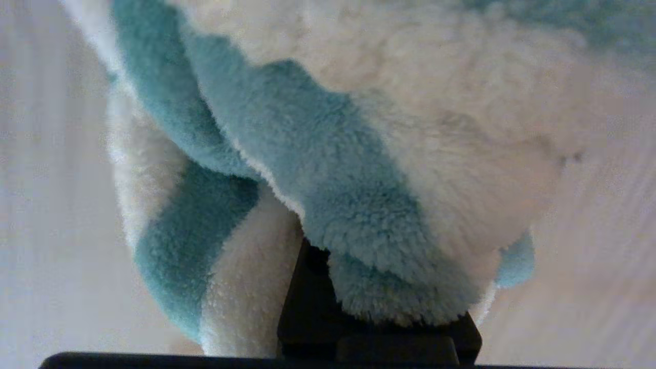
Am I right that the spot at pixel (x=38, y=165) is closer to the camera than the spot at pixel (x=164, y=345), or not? yes
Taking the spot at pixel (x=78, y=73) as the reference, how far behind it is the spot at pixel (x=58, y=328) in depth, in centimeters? 3.4 cm
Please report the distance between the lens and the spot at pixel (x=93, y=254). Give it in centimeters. 12.9 cm
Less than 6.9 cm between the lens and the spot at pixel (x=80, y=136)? no
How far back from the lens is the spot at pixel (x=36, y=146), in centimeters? 11.4 cm
